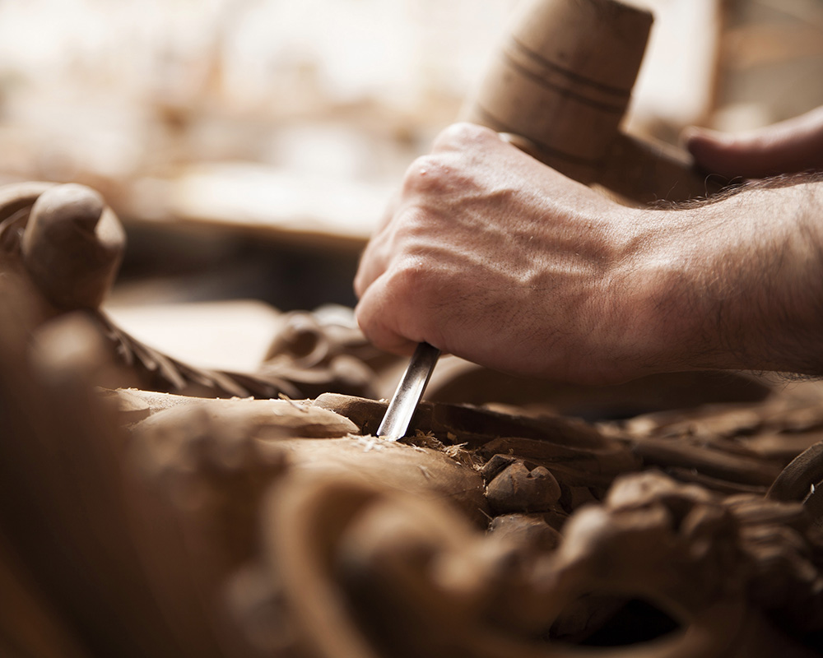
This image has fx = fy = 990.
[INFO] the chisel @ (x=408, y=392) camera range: 35 centimetres
